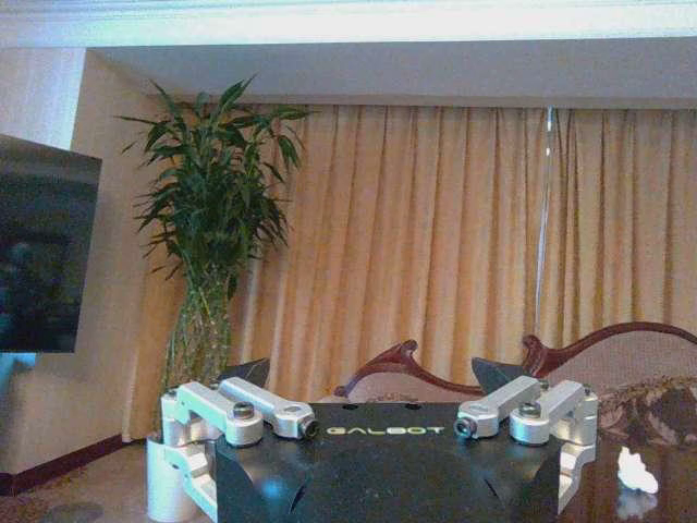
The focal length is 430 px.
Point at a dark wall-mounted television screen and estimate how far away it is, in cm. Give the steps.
Pixel: (44, 255)
Opposite edges: (50, 147), (50, 352)
Apparent span = 352 - 147 = 205 px
True span ≈ 93.7 cm
Distance from the camera = focal length * true span / apparent span = 430 * 93.7 / 205 = 196.5 cm
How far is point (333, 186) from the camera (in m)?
2.75
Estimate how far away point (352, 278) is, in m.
2.67
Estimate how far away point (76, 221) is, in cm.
201.3
